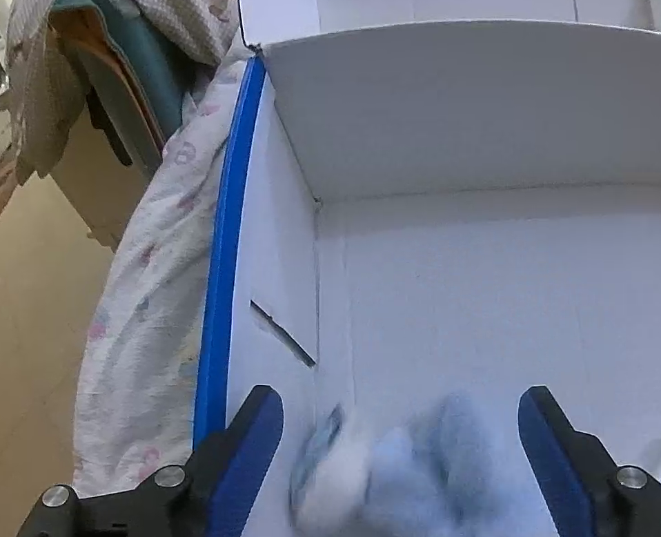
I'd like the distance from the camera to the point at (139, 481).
21.8 cm
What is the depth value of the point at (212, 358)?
11.7 cm
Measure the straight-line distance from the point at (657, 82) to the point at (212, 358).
24.1 cm
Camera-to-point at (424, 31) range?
16.1 cm
